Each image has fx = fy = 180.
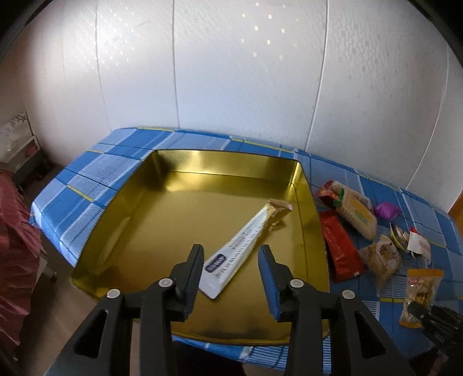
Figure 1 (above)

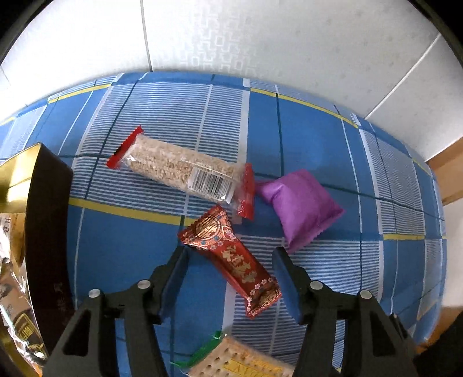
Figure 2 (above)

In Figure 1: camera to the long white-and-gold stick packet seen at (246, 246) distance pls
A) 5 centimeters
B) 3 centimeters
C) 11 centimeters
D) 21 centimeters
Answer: D) 21 centimeters
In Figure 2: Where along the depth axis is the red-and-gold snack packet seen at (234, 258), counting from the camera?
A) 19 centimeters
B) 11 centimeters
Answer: B) 11 centimeters
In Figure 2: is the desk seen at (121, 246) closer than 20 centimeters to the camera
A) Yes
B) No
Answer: A) Yes
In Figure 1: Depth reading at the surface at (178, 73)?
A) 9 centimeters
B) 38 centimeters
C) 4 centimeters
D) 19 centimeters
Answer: B) 38 centimeters
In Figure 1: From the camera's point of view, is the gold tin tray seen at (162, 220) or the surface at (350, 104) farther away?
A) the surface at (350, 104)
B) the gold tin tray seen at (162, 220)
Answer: A) the surface at (350, 104)
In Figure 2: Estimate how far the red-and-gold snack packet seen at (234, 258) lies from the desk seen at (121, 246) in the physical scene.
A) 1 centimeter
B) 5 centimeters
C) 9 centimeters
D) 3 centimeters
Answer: C) 9 centimeters
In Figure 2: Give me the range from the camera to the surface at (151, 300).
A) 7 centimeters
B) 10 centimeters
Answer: A) 7 centimeters
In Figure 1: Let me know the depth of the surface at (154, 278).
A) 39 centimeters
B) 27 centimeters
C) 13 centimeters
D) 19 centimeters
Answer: D) 19 centimeters
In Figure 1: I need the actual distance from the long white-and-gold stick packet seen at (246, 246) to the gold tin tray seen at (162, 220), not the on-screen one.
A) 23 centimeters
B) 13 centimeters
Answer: B) 13 centimeters
